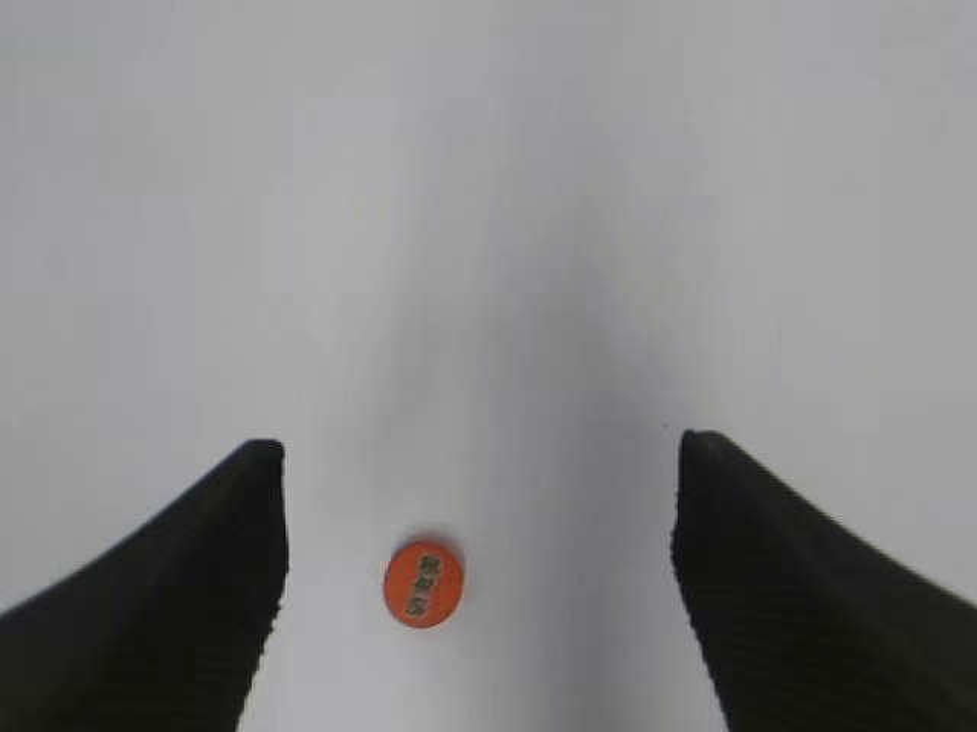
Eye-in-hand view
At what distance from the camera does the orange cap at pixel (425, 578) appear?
25.9 centimeters

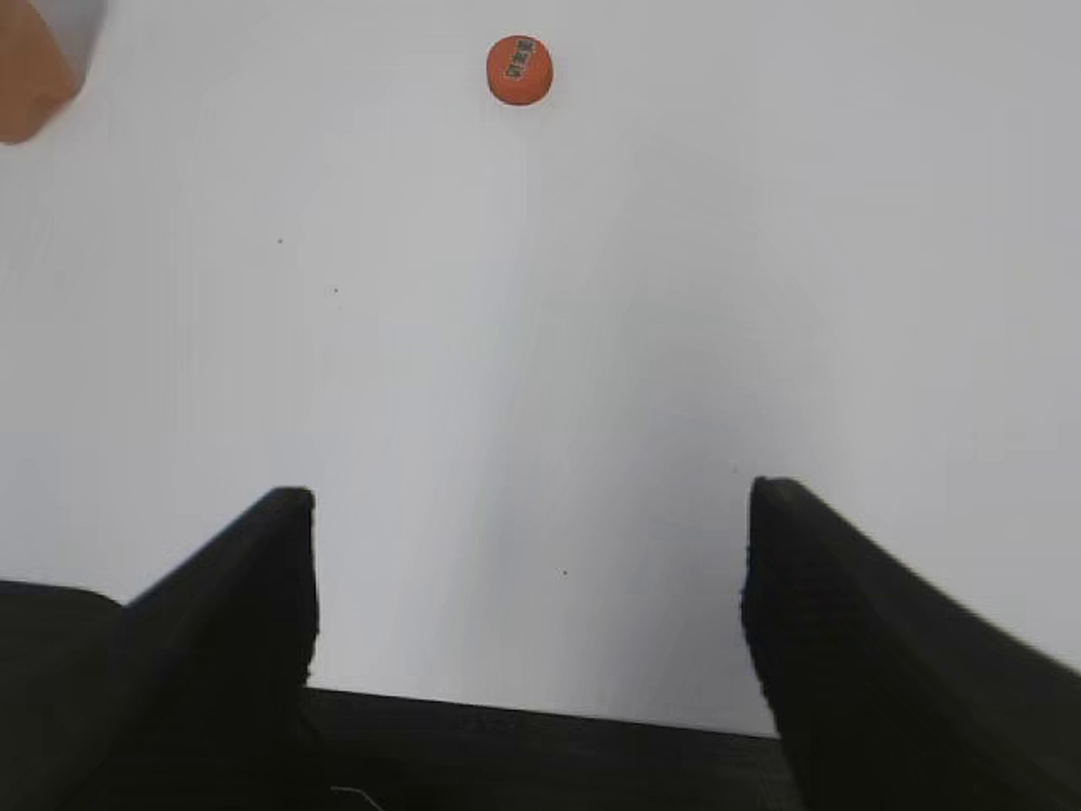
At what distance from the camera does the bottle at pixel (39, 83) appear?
34.6 centimeters

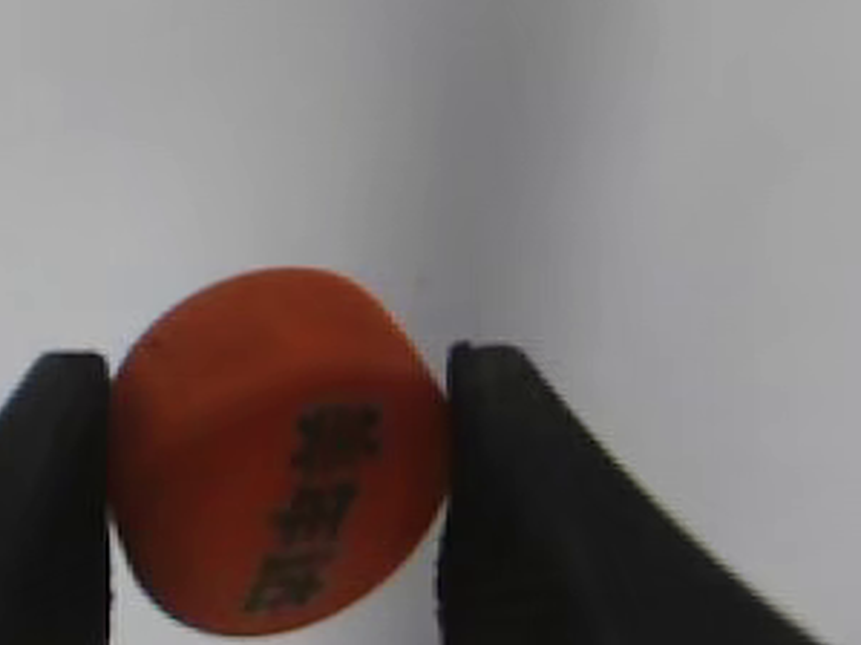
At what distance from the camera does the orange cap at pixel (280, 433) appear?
10.8 centimeters

